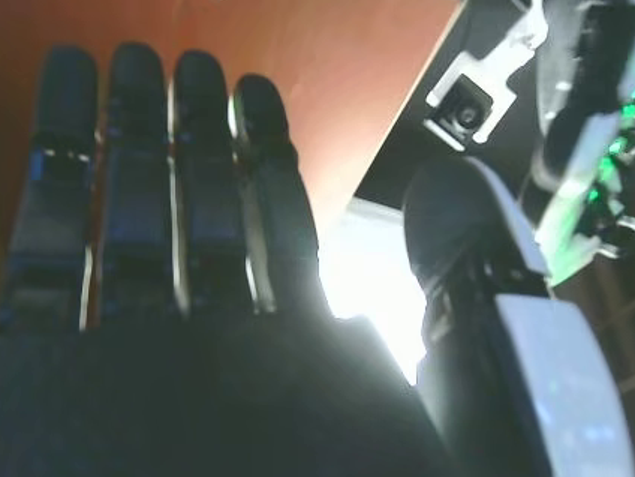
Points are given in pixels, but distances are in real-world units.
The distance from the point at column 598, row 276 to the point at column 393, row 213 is 1878 mm.
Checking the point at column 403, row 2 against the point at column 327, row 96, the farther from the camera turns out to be the point at column 327, row 96.
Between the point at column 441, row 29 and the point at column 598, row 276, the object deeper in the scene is the point at column 598, row 276.
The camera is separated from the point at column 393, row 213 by 714 mm.
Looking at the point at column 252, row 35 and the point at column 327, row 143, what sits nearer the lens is the point at column 252, row 35.
